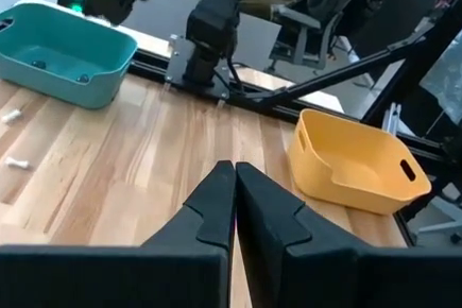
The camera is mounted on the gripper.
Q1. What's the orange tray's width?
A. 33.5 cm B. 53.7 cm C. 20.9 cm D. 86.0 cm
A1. C

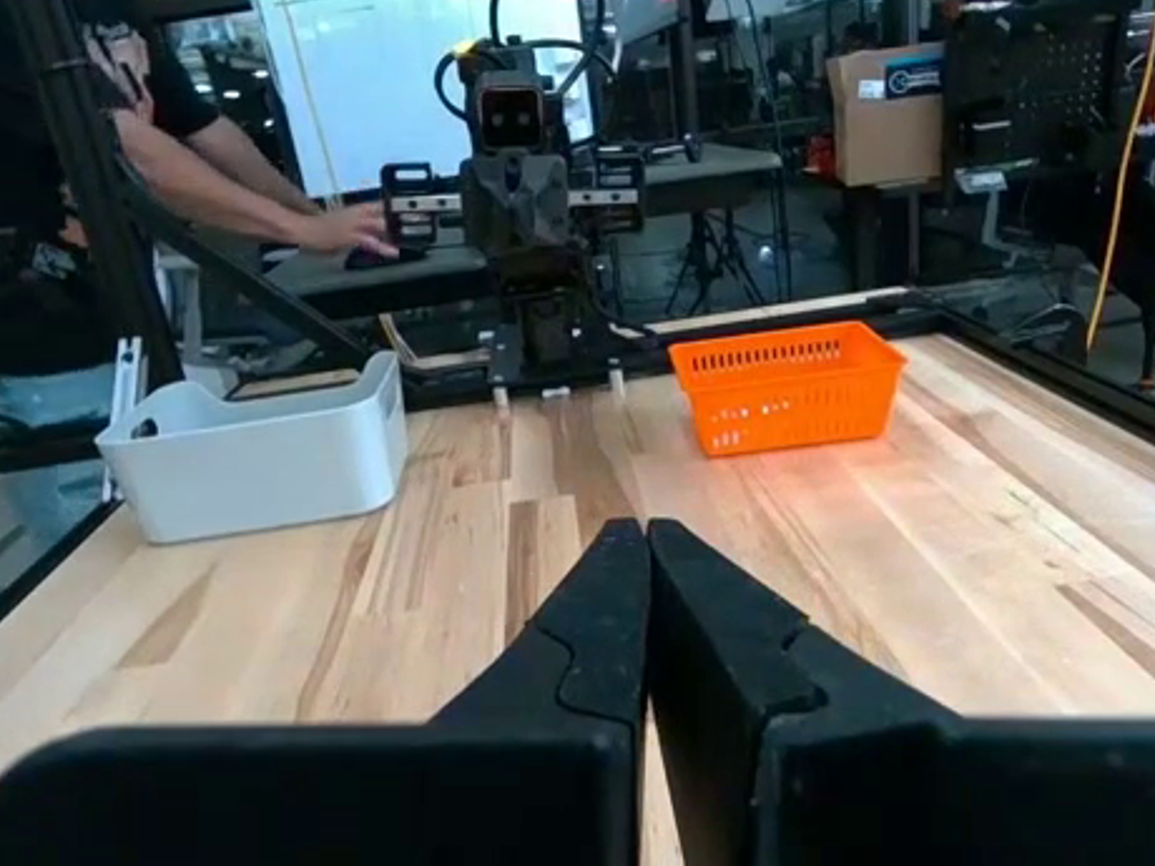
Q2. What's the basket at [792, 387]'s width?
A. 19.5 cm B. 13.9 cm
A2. B

